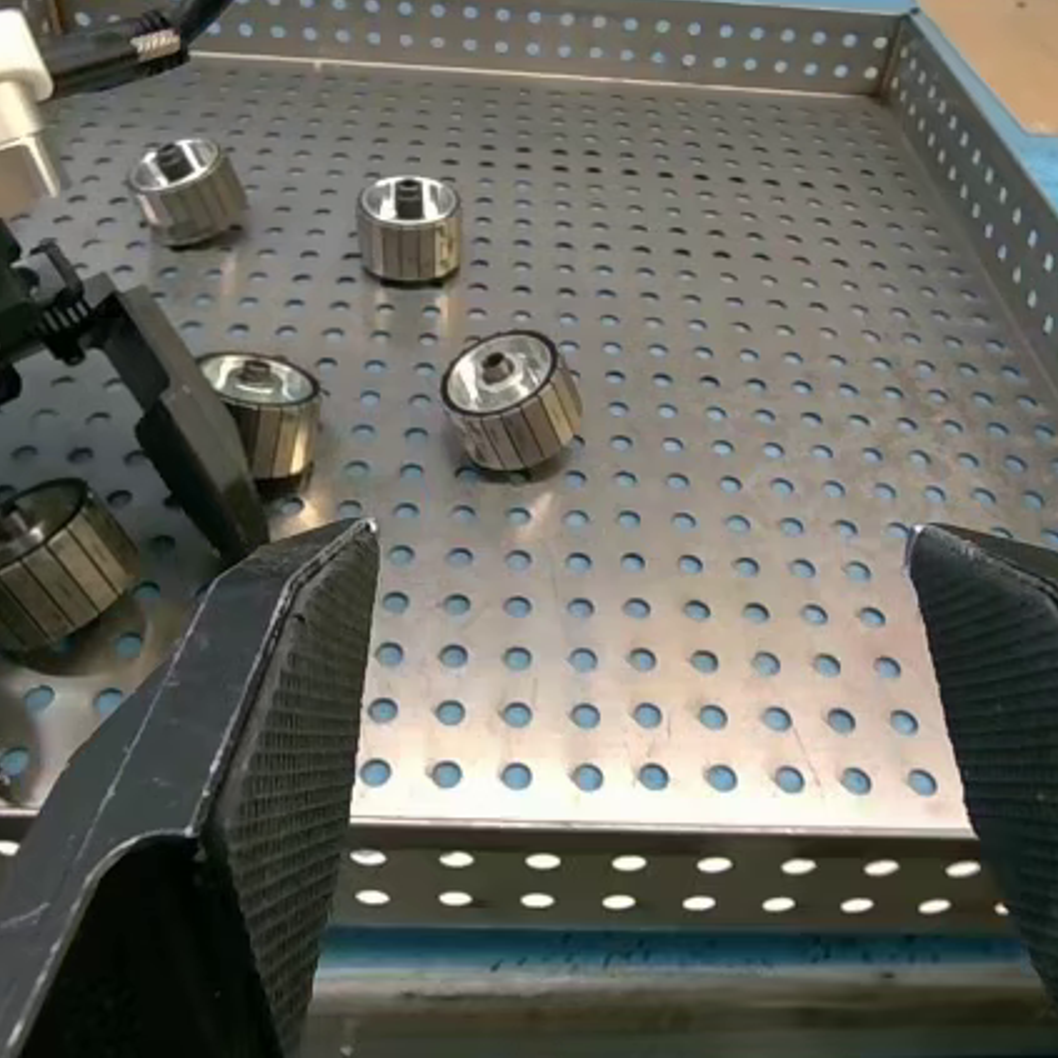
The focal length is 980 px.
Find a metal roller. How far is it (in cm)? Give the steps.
Position in the image: (508, 388)
Opposite edges: (456, 429), (568, 373)
Span in the image = sqrt((568 - 456)^2 + (429 - 373)^2) = 125 px
Real span: about 3.4 cm
Depth = focal length * real span / span in the image = 980 * 3.4 / 125 = 26.7 cm
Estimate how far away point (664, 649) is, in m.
0.23
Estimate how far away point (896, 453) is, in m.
0.29
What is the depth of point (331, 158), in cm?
40.0
